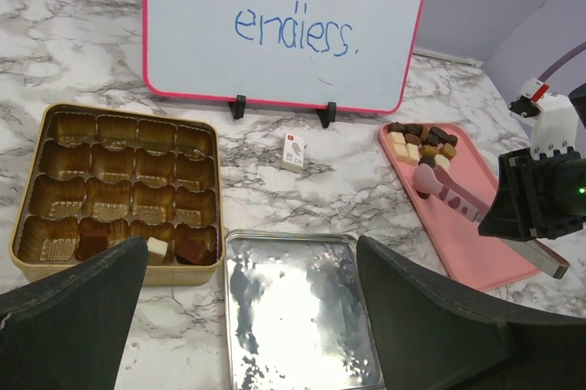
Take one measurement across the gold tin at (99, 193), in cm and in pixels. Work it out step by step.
Physical size ≈ 18.2 cm
Edge pixels: (24, 191), (221, 198)
Size in the image = √((221 - 24)² + (198 - 191)²) = 197 px
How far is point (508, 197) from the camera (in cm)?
40.1
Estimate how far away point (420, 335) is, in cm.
9.0
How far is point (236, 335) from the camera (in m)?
0.36
